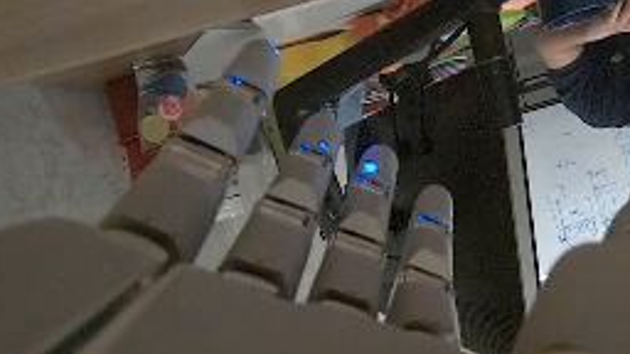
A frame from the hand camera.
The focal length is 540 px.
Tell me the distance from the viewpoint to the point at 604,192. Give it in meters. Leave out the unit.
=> 1.803
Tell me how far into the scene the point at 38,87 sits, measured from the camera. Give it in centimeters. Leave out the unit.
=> 77.7
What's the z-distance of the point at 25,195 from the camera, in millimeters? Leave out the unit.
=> 707
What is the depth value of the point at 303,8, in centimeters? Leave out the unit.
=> 63.7
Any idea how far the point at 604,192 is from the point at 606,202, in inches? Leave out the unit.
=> 1.4
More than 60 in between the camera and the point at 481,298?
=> no
